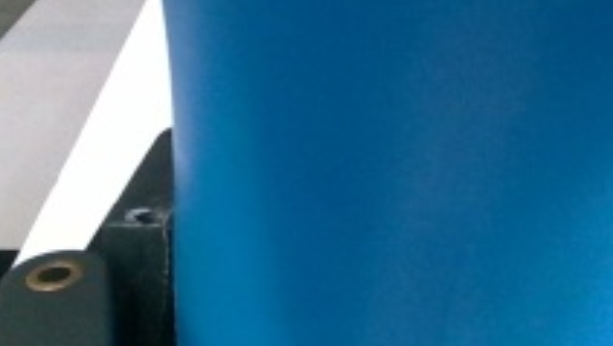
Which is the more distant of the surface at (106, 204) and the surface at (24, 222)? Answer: The surface at (24, 222)
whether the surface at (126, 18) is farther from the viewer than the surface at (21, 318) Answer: Yes
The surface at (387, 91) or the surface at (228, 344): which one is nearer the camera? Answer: The surface at (387, 91)
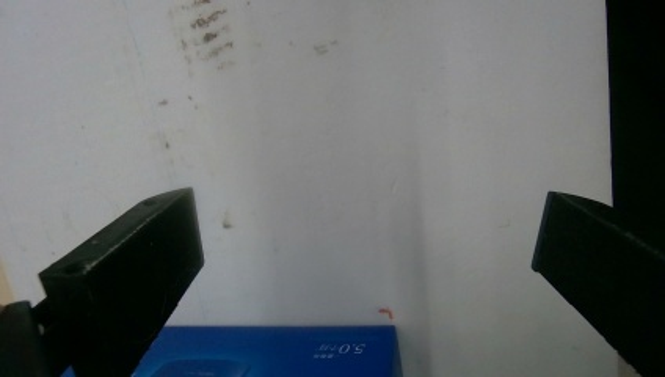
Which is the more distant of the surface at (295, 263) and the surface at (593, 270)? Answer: The surface at (295, 263)
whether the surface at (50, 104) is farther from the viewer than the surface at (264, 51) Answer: Yes
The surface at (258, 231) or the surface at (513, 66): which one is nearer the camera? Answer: The surface at (513, 66)
